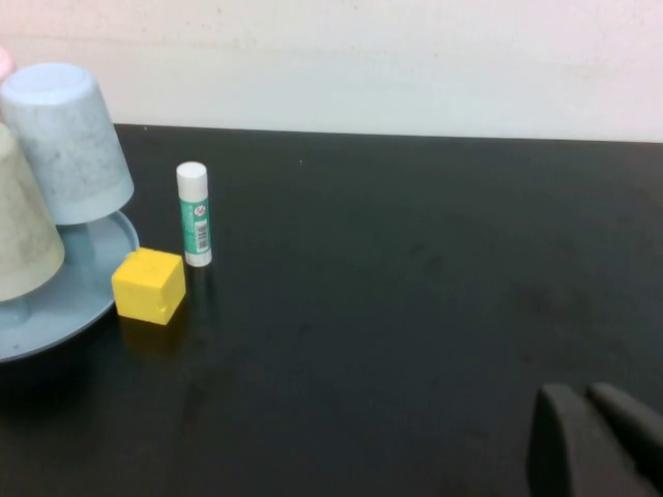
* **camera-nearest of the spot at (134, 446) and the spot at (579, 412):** the spot at (579, 412)
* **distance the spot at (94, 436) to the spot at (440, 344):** 8.6 in
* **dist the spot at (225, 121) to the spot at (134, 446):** 14.4 in
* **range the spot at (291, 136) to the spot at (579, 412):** 20.6 in
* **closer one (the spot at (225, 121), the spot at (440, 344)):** the spot at (440, 344)
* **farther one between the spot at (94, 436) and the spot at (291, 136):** the spot at (291, 136)
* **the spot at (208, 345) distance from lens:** 15.6 in
